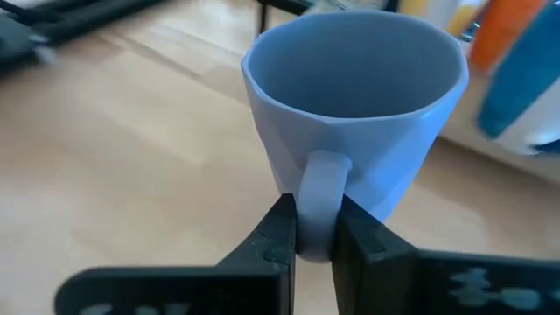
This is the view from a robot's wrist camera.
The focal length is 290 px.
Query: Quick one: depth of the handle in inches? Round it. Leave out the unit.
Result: 3
